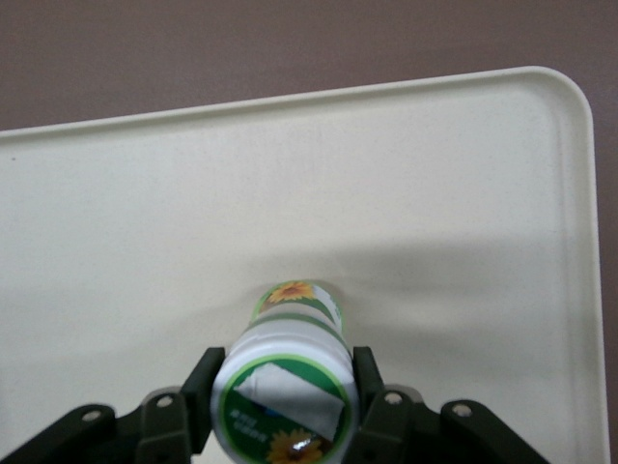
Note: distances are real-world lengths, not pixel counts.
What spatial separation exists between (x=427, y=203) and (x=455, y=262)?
0.129 ft

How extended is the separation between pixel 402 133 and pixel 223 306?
5.80 inches

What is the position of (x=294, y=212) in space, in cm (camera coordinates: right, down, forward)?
(-1.1, -1.2, 22.0)

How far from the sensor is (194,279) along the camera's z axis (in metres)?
0.223

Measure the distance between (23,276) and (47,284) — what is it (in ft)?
0.050

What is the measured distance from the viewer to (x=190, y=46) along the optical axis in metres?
0.214

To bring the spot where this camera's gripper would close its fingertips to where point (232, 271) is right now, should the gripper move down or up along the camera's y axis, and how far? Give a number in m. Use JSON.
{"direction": "up", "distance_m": 0.030}

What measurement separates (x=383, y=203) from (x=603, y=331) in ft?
0.518

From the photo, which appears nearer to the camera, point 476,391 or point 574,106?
point 574,106

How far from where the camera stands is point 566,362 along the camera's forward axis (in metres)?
0.225

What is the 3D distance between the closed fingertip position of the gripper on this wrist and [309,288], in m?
0.045

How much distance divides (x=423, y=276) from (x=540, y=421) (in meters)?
0.118

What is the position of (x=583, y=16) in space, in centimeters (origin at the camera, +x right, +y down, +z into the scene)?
(15.5, -12.3, 21.1)

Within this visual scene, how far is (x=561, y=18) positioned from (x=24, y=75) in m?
0.313

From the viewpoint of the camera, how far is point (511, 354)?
22.6 centimetres

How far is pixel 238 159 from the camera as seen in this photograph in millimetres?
218

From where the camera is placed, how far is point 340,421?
12.2 cm

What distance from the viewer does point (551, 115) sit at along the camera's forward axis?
21.3cm

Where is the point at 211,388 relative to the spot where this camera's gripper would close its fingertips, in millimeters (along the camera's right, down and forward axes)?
(-25, 0, -29)

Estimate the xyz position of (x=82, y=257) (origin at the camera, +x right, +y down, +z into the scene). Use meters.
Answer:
(-0.139, 0.015, 0.223)

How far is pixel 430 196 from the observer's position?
21.8 cm

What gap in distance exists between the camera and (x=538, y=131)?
8.45 inches

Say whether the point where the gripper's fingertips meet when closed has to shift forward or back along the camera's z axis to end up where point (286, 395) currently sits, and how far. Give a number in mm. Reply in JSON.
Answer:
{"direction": "back", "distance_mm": 33}
